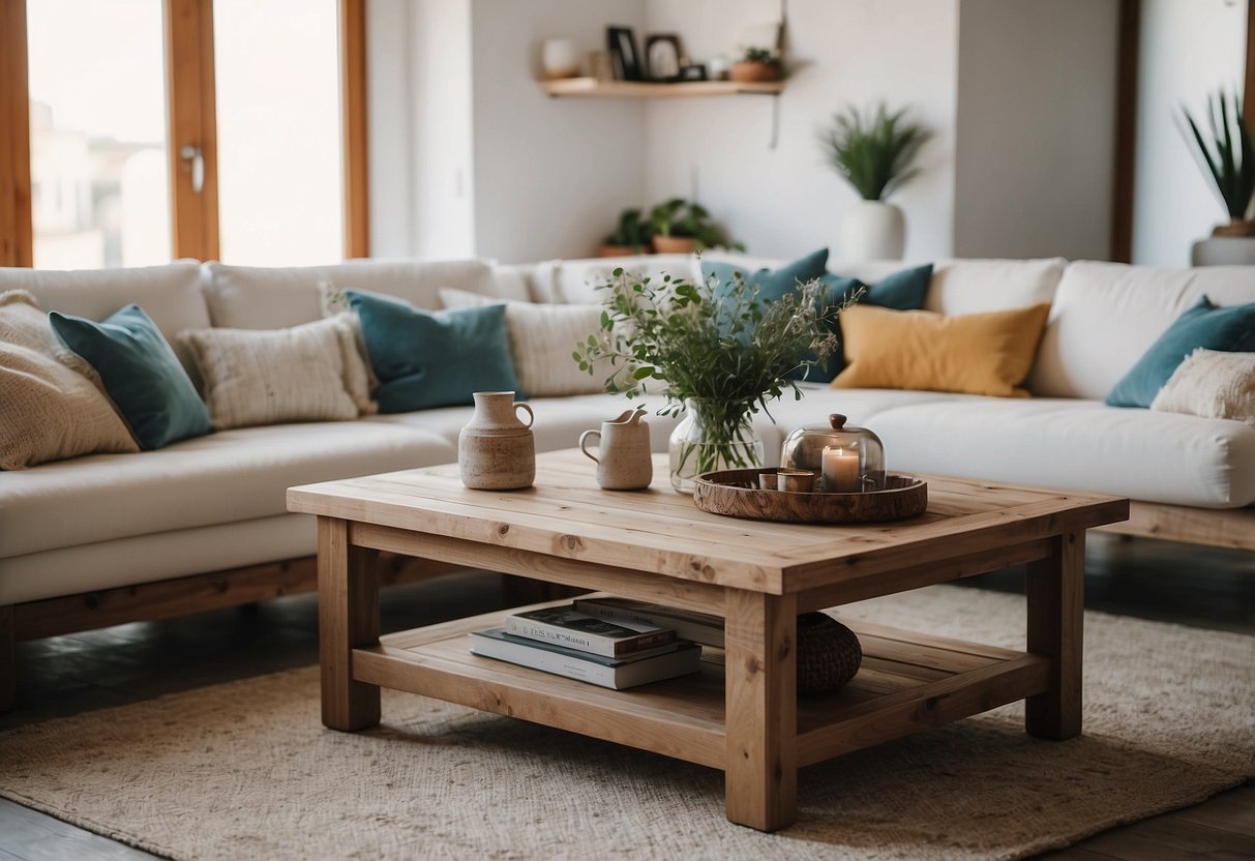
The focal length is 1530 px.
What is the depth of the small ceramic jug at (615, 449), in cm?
283.6
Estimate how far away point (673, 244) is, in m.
6.469
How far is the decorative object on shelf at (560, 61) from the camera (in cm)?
623.4
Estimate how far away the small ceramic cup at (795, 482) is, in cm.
257.8
